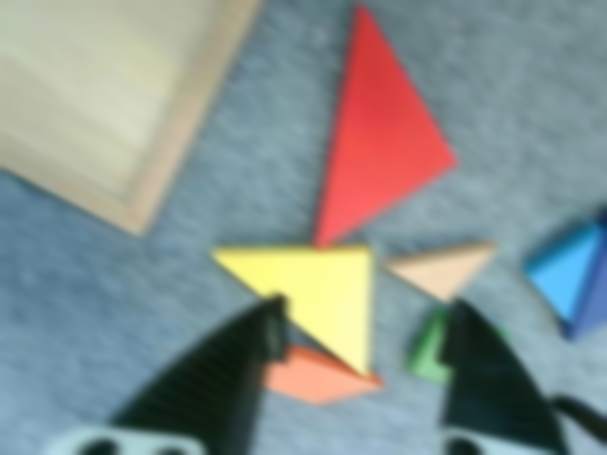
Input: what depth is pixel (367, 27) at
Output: 15.1 centimeters
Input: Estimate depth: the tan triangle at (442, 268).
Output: 18.5 centimeters
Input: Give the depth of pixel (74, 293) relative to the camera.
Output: 20.4 centimeters
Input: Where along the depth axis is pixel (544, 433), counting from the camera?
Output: 7.6 centimeters
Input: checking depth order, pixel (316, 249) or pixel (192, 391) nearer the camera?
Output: pixel (192, 391)
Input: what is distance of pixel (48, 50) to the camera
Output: 16.1 centimeters
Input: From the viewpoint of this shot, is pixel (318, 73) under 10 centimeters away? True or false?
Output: false
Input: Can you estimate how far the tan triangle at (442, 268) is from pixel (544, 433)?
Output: 11.1 centimeters
